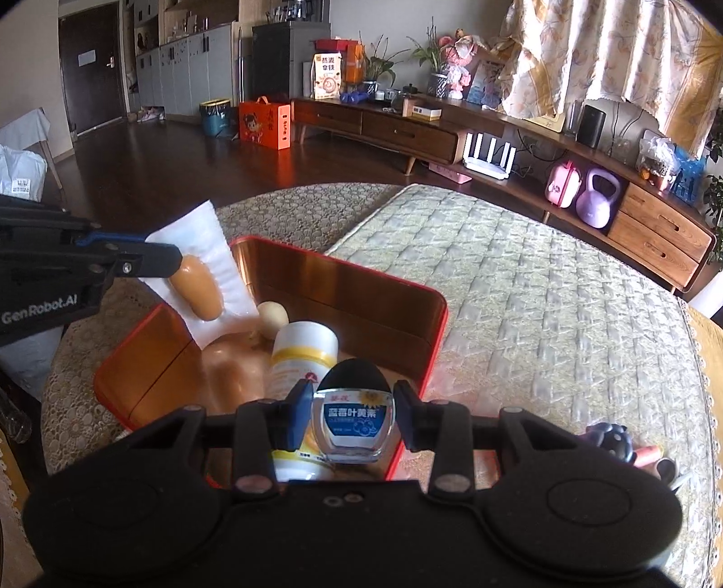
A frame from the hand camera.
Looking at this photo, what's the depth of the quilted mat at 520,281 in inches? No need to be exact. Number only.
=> 14
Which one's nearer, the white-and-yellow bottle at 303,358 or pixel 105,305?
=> white-and-yellow bottle at 303,358
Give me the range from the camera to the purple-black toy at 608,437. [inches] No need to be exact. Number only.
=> 7
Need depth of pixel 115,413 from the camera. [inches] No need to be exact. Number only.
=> 6
